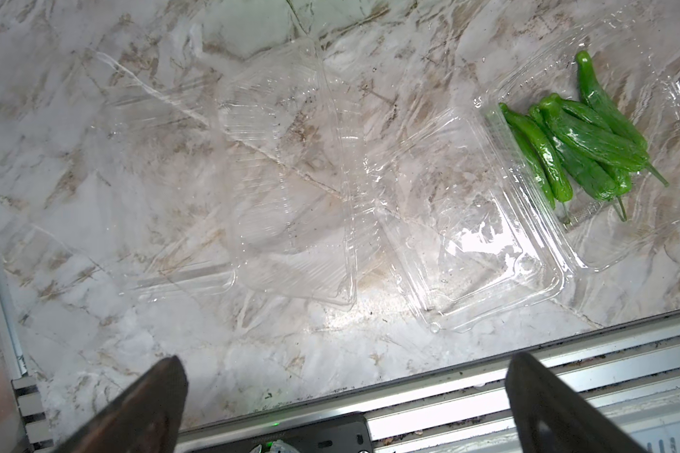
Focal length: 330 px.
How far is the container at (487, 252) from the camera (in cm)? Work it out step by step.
Real span ≈ 19.4 cm
Edges: (488, 87), (587, 272)
Apparent span = √((587 − 488)² + (272 − 87)²) = 210 px
Distance from the camera = focal length × real span / apparent span = 330 × 19.4 / 210 = 30.5 cm
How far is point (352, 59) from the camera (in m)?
0.314
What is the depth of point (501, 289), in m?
0.320
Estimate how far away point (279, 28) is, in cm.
31.4
